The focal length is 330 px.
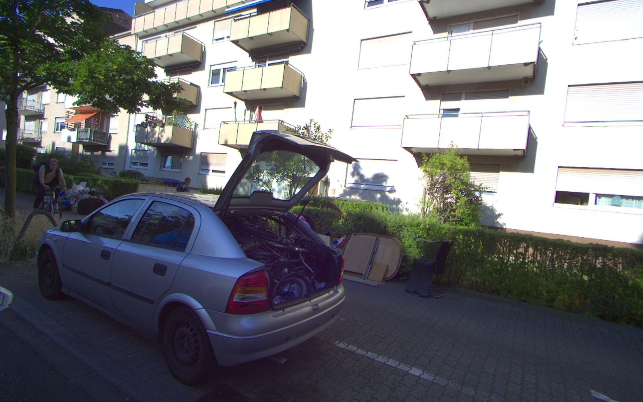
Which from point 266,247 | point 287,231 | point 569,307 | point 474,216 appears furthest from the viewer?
point 474,216

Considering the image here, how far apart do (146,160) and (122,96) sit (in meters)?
20.2

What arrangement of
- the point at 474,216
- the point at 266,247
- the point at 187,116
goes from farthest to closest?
the point at 187,116 → the point at 474,216 → the point at 266,247

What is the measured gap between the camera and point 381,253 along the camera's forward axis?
6.69 meters

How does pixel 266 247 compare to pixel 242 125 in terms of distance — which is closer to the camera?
pixel 266 247

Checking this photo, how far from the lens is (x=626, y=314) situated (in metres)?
4.84

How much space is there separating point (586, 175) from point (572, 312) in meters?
8.03

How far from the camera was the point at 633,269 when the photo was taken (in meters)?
5.07

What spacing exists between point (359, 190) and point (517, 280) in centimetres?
1006

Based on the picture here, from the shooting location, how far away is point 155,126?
69.3 feet

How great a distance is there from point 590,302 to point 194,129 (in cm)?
2156

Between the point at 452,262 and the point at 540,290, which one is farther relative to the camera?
the point at 452,262

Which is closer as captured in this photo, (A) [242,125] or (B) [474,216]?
(B) [474,216]

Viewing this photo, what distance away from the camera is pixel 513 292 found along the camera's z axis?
18.7 ft

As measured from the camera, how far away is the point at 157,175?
925 inches

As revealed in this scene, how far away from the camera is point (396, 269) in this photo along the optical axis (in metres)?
6.41

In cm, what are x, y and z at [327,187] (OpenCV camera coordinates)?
(19, -105, 1615)

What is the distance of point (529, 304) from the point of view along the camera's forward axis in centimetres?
548

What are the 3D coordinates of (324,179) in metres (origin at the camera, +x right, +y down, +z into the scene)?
(0.02, -0.31, 3.49)

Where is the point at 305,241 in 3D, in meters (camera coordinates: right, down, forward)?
(-0.18, 0.31, 3.41)

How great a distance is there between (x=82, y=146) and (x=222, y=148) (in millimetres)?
18236

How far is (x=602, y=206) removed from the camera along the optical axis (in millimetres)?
10877

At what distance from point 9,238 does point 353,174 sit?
12237mm
